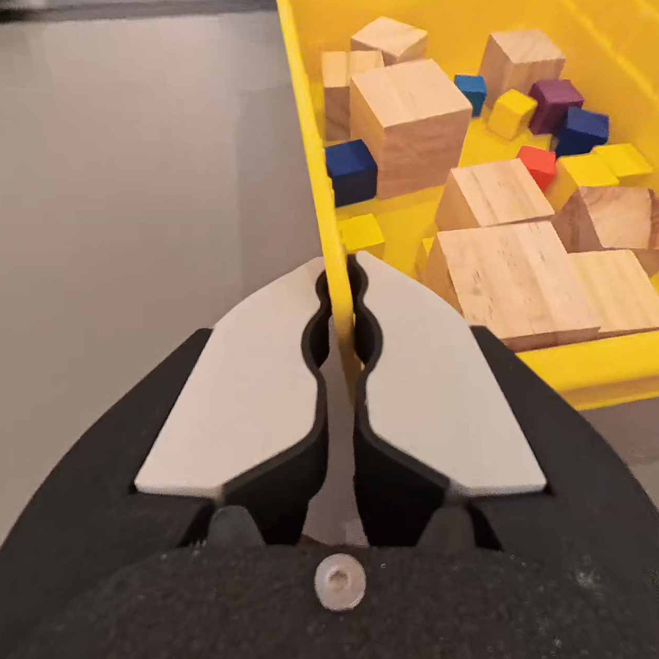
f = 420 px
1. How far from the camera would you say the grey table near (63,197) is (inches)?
The grey table near (63,197) sits about 10.2 inches away.
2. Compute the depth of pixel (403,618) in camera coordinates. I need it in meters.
Pixel (403,618) sits about 0.049 meters away.
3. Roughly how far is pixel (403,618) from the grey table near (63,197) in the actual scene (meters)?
Around 0.293 meters, point to point.
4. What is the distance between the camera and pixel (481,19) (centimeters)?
The camera is 27.9 centimeters from pixel (481,19).
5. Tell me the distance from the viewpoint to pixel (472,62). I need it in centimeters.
Roughly 30.2 centimeters.
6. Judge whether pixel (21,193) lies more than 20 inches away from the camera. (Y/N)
N.
